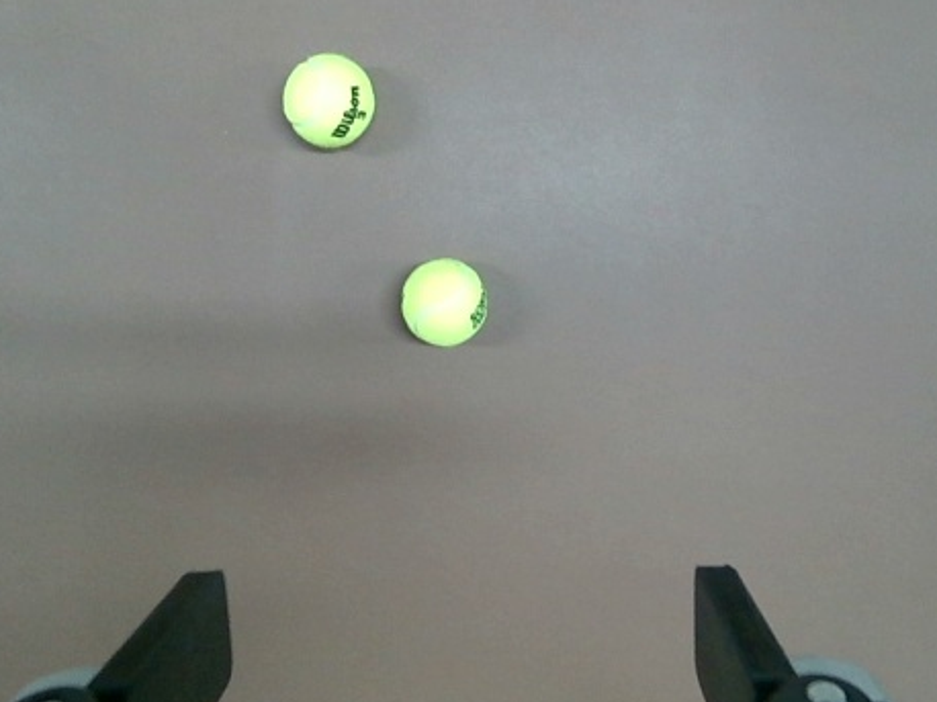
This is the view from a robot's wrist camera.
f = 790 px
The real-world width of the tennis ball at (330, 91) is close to 6.5 cm.
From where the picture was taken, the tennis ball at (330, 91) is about 57.4 cm away.
